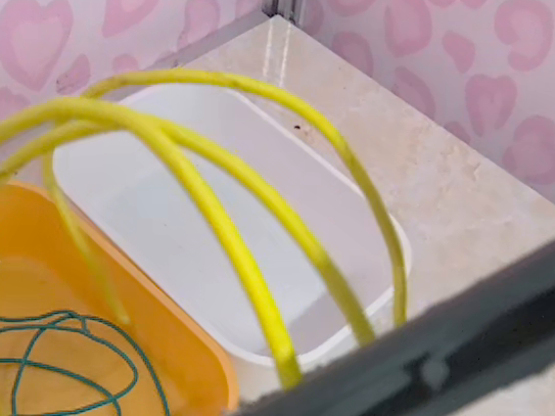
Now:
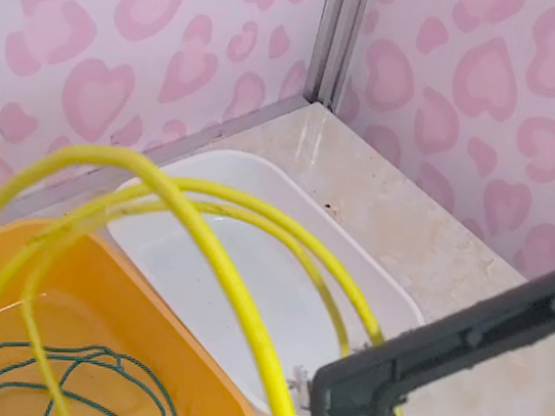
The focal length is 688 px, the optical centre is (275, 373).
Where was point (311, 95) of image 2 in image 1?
[270, 8]
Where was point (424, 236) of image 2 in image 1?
[404, 147]
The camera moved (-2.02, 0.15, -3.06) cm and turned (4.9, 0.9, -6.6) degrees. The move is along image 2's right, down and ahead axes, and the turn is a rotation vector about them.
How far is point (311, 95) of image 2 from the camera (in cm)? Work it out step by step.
Same point in image 1: (270, 8)
Lens distortion: small, but non-square pixels can throw off triangulation
Estimated depth ≈ 80.7 cm
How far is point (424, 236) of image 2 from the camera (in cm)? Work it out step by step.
Same point in image 1: (404, 147)
Lens distortion: small, but non-square pixels can throw off triangulation
Estimated depth ≈ 67.5 cm
